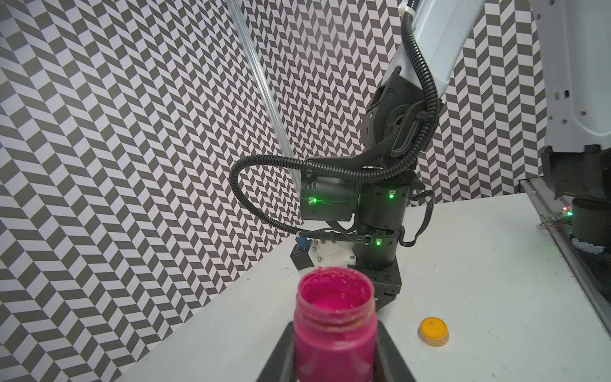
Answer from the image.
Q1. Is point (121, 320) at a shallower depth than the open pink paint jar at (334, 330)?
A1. no

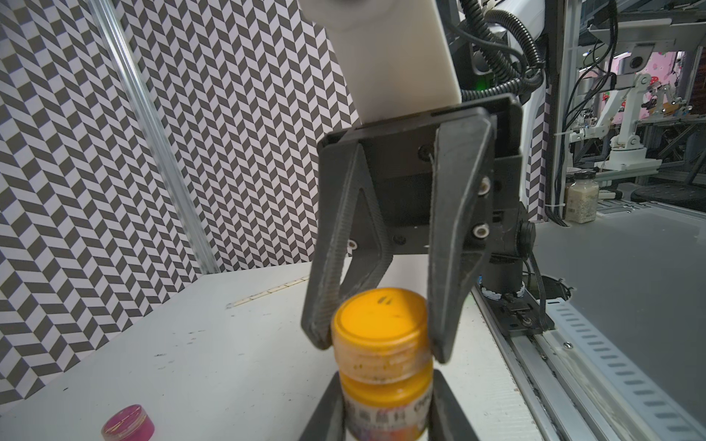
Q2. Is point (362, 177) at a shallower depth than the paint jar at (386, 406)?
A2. no

